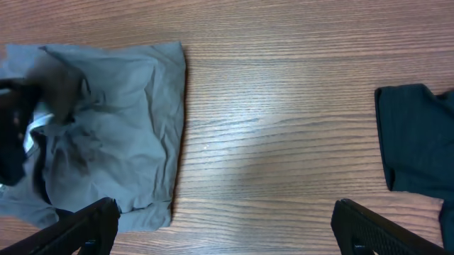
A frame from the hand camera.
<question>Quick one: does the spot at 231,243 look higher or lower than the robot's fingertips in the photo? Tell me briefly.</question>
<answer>In the photo, the spot at 231,243 appears lower than the robot's fingertips.</answer>
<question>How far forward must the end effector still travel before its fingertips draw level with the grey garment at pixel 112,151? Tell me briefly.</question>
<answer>Roughly 19.4 cm ahead of the tips.</answer>
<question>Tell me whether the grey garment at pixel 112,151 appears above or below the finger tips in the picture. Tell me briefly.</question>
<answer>The grey garment at pixel 112,151 appears above the finger tips in the picture.</answer>
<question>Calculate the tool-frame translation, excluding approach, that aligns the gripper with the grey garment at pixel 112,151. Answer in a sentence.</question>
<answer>The in-plane displacement from the gripper axis to the grey garment at pixel 112,151 amounts to 15.3 cm to the left and 8.8 cm down.</answer>
